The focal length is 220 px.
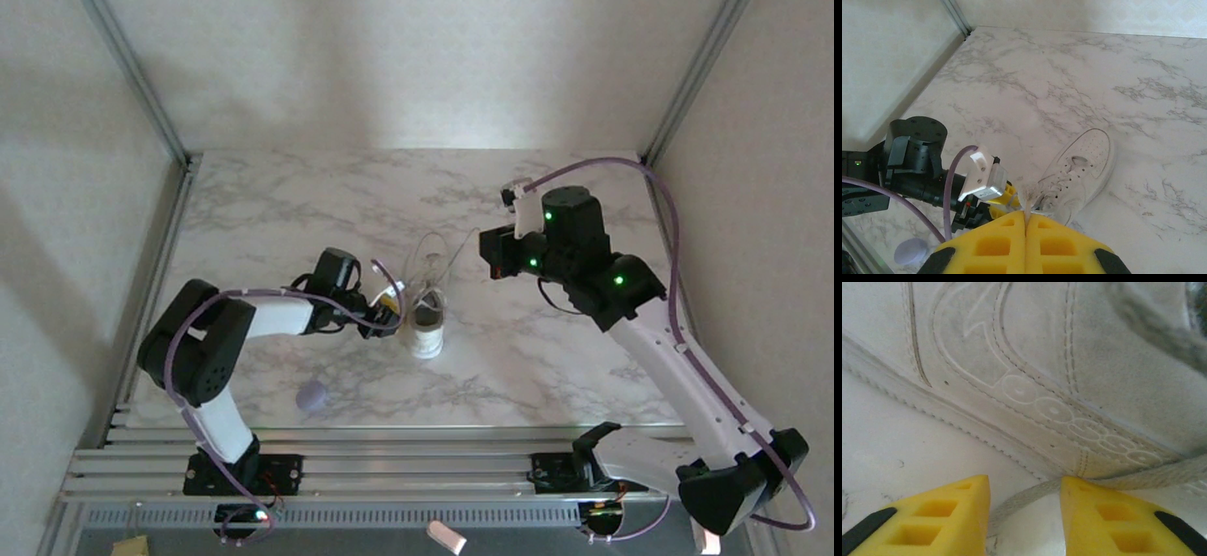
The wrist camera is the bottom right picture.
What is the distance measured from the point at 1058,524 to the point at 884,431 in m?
0.098

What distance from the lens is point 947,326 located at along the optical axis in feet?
0.218

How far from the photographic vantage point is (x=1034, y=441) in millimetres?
78

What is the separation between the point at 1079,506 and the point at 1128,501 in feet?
0.052

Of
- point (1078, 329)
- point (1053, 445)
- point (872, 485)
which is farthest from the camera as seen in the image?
point (872, 485)

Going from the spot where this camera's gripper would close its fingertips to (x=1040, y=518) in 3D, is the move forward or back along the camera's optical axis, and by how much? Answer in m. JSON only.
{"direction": "forward", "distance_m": 0.018}

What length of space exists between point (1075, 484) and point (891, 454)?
8.4 cm

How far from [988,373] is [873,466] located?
7.6cm

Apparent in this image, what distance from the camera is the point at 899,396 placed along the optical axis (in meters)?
0.109

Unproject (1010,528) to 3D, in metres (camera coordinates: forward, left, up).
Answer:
(0.108, 0.006, -0.054)

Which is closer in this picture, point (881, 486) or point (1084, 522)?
point (1084, 522)

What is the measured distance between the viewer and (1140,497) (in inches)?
2.88

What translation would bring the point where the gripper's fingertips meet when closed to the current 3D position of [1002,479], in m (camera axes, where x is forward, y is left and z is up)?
(0.019, 0.012, -0.002)

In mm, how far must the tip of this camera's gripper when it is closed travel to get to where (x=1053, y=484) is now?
14

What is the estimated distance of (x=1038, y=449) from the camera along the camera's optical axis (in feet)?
0.270

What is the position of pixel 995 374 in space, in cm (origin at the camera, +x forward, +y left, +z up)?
(6.3, 0.8, 1.2)

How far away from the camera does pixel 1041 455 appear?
0.086 m

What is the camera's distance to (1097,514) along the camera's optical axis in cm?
6.4

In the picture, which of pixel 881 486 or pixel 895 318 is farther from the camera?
pixel 881 486

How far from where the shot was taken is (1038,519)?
4.44 inches

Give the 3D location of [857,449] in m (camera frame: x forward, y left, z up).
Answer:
(0.100, 0.075, -0.014)

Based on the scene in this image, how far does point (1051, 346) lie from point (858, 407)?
0.101 metres

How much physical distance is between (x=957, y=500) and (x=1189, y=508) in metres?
0.072

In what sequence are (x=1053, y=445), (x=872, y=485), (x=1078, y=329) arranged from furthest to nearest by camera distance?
(x=872, y=485), (x=1053, y=445), (x=1078, y=329)

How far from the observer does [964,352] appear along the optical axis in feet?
0.219

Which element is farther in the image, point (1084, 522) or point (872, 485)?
point (872, 485)

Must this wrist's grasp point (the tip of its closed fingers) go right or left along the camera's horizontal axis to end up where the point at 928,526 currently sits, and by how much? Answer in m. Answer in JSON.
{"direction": "left", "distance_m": 0.026}
